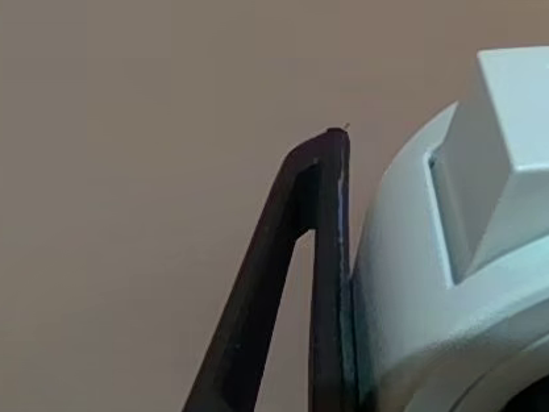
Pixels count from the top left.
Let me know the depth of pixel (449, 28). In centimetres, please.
roughly 29.5 cm
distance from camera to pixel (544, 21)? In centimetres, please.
roughly 30.0 cm
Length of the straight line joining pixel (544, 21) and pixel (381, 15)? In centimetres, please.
roughly 6.1 cm
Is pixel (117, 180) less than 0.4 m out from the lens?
yes
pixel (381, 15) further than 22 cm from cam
yes
